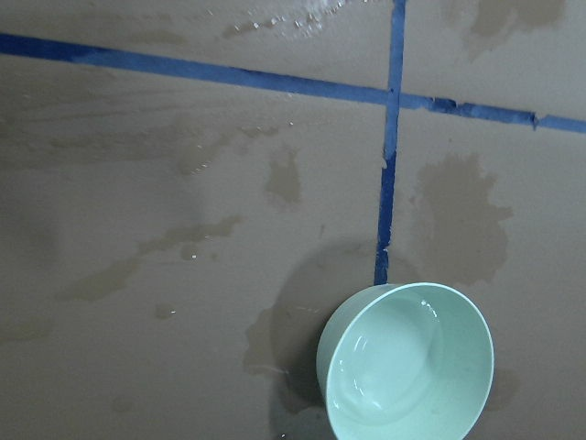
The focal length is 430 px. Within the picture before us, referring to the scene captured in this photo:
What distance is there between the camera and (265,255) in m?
0.272

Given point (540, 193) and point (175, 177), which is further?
point (540, 193)

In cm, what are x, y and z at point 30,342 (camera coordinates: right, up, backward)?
(-14.5, -6.6, -23.5)

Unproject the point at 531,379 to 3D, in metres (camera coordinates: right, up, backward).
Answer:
(0.196, -0.130, -0.350)

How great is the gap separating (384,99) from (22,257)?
0.239 m

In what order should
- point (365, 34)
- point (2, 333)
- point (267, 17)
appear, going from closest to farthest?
point (2, 333), point (267, 17), point (365, 34)

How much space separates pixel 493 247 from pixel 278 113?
194mm

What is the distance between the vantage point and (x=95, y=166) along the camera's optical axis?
0.779 ft

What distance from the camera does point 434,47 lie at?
296mm

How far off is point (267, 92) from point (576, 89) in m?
0.254

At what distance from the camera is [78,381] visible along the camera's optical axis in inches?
9.60

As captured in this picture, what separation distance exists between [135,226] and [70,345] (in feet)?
0.248

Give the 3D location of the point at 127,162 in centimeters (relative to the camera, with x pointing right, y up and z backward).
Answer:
(-9.4, 3.4, -24.3)

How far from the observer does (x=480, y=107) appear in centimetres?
31.2

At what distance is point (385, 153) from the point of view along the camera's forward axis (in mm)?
292

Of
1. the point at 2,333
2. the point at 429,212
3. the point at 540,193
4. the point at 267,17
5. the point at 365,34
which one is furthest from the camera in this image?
the point at 540,193

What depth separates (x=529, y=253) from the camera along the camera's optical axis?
33.9 cm

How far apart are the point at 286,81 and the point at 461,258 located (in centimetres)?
18.1

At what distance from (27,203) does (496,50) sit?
32.5 cm

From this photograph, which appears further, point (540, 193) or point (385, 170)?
point (540, 193)

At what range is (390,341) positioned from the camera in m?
0.300

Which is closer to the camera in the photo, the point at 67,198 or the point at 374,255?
the point at 67,198

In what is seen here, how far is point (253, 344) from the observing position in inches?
10.81
